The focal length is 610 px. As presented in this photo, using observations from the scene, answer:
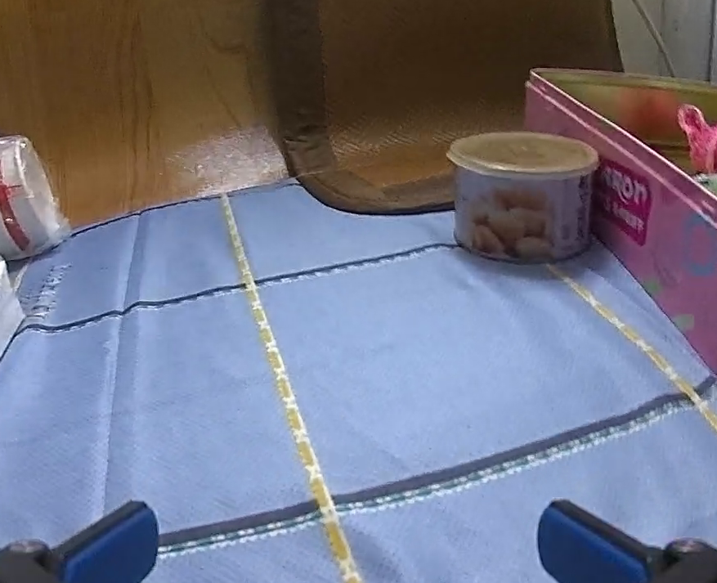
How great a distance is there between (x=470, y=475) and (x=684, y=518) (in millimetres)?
77

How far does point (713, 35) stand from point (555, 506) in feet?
2.398

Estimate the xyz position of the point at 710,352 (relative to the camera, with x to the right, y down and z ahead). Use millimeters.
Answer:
(157, 23, 238)

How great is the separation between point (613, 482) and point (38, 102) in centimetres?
50.2

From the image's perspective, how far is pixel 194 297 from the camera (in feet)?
1.057

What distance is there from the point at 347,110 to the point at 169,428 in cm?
36.1

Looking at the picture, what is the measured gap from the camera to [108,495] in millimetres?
197

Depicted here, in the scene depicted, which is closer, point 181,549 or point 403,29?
point 181,549

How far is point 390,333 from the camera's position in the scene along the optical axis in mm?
276

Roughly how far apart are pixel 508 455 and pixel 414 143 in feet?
1.218

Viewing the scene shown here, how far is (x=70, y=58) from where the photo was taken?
0.448 meters

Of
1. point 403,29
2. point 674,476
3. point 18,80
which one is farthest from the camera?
point 403,29

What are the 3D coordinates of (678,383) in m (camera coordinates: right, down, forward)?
(0.136, 0.036, 0.230)

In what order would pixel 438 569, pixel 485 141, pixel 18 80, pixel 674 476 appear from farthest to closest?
pixel 18 80 > pixel 485 141 > pixel 674 476 > pixel 438 569

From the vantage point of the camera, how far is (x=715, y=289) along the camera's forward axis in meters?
0.231

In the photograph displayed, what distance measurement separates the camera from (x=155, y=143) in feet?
1.654

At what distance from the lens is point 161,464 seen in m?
0.210

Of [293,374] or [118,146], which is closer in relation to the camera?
[293,374]

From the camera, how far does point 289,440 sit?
218mm

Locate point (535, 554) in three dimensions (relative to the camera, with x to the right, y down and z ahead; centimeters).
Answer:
(5.4, 7.9, 16.7)

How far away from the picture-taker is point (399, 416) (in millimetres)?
227

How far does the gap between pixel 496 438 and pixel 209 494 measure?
0.105m

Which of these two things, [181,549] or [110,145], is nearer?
[181,549]
